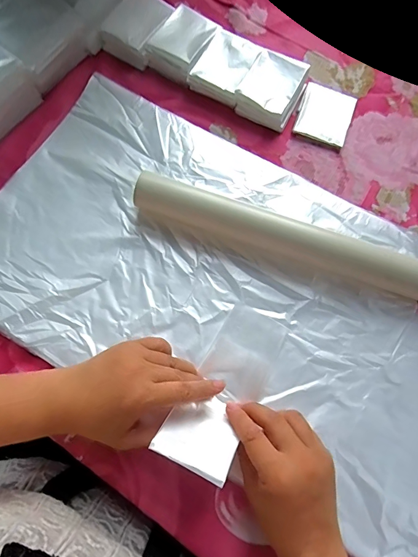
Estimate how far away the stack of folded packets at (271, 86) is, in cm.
44.0
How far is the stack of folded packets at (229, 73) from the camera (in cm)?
44.5
